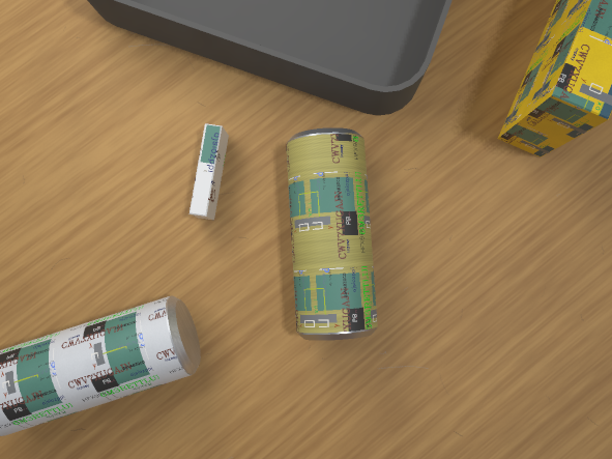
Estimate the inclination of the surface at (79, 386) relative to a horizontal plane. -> About 24 deg.
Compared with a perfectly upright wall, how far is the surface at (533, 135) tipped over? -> About 0 deg.
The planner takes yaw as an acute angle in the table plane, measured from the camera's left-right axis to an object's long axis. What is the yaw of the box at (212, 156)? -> About 81 deg.
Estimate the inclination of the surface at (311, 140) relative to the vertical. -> About 69 deg.
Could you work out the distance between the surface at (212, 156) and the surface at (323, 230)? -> About 9.4 cm.
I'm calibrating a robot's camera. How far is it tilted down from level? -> About 85 deg.
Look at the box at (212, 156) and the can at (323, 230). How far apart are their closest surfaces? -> About 4.5 cm.
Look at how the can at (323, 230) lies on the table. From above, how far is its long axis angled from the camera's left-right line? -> About 87 deg.
